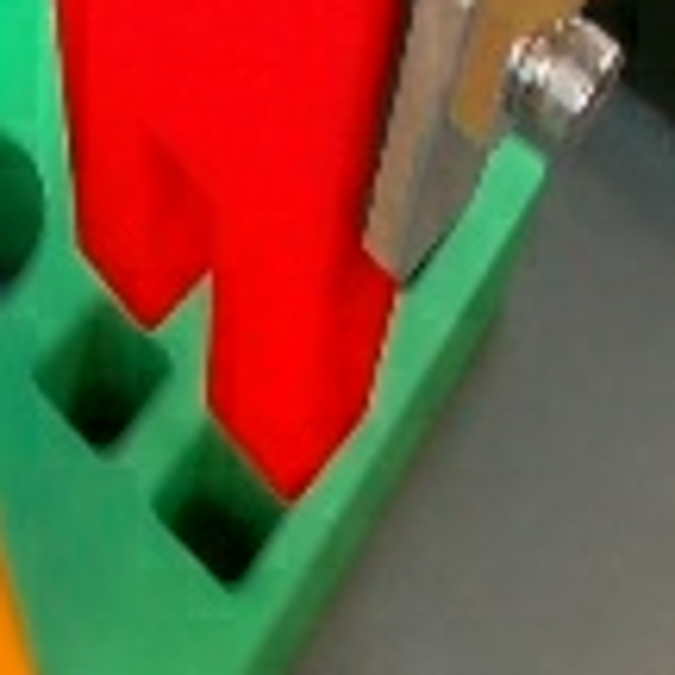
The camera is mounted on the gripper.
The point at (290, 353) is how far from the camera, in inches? 6.1
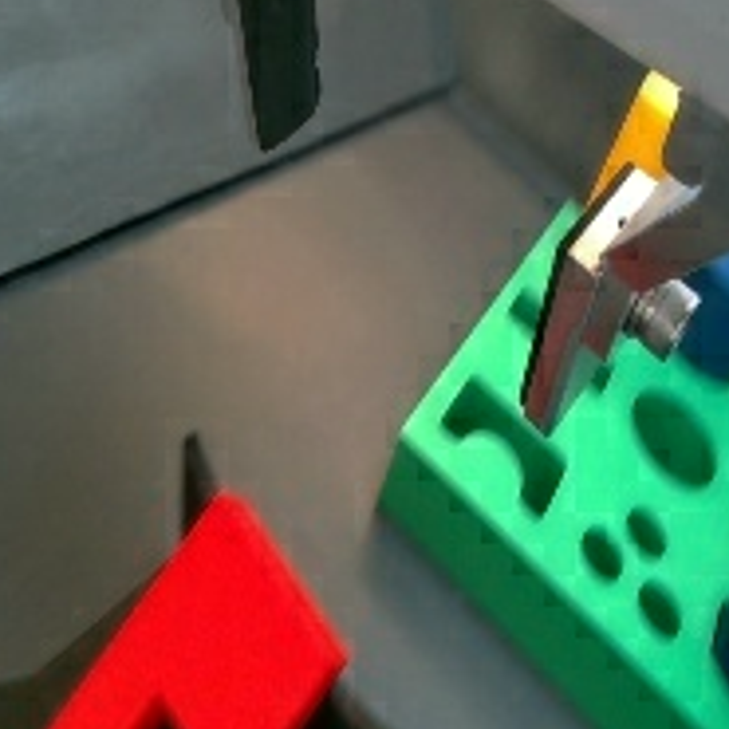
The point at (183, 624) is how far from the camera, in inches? 8.6
